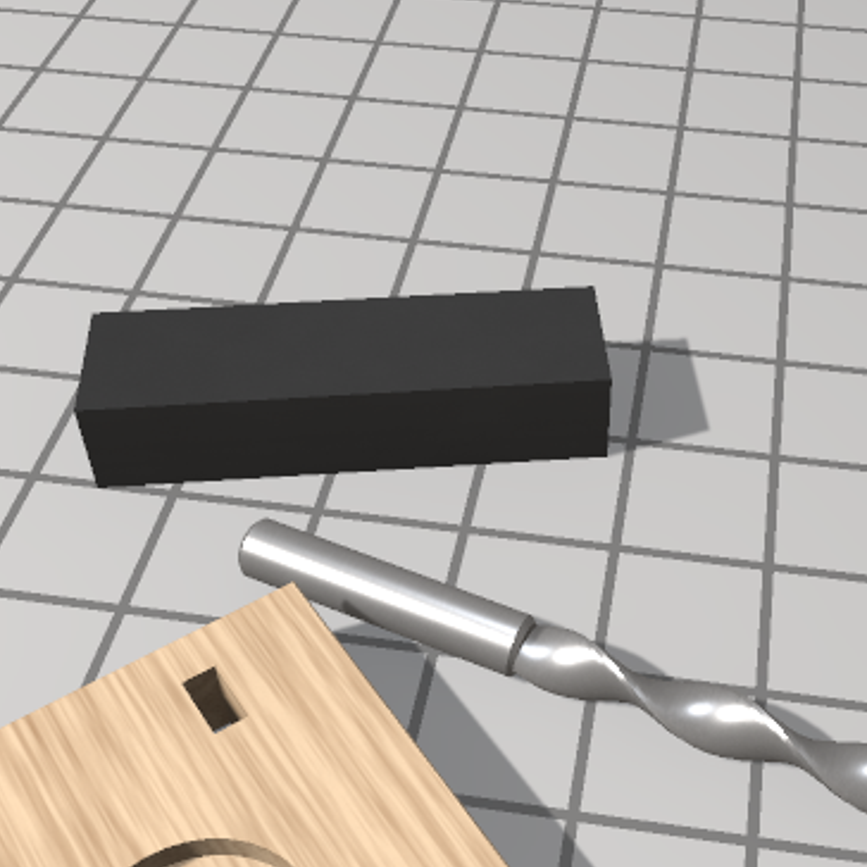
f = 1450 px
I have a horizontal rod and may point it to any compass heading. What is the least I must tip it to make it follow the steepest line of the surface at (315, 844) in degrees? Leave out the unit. 0
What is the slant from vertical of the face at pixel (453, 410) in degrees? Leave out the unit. 0
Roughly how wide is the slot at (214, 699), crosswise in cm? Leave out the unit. 0.6
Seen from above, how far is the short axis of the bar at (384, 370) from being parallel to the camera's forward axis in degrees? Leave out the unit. 2
